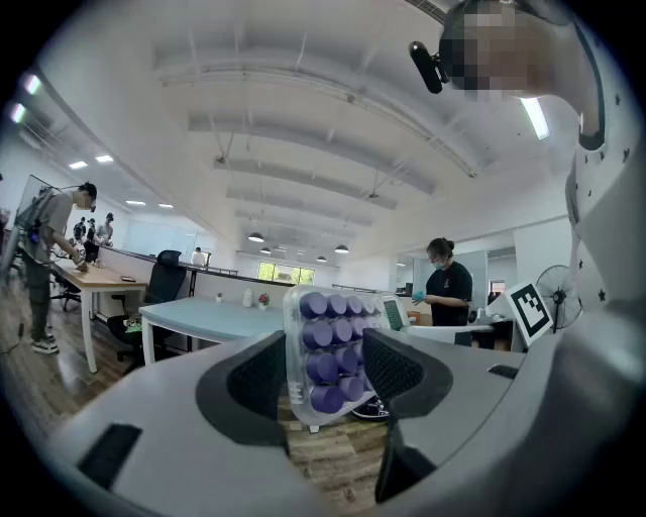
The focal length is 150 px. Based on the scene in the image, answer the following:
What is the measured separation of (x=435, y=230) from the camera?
10.899 ft

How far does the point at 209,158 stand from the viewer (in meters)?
2.816

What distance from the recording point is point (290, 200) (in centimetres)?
499.7

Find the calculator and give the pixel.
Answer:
(393,314)

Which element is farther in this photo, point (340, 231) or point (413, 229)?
point (340, 231)

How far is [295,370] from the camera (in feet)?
0.268

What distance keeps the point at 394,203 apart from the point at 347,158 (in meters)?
2.550

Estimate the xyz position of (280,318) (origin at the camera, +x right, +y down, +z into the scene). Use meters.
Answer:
(-0.333, 0.474, 1.091)

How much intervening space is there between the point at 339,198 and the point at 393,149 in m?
2.220

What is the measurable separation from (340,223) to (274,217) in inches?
105.18

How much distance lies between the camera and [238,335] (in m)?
0.647

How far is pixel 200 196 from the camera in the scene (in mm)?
3069

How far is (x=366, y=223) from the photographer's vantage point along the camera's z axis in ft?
18.522

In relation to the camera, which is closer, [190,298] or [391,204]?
[190,298]

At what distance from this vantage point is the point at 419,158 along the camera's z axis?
8.200 ft

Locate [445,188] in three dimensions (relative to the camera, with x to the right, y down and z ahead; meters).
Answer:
(3.083, -1.731, 3.068)

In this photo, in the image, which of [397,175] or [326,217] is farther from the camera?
[326,217]

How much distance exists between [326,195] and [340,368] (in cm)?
477.7
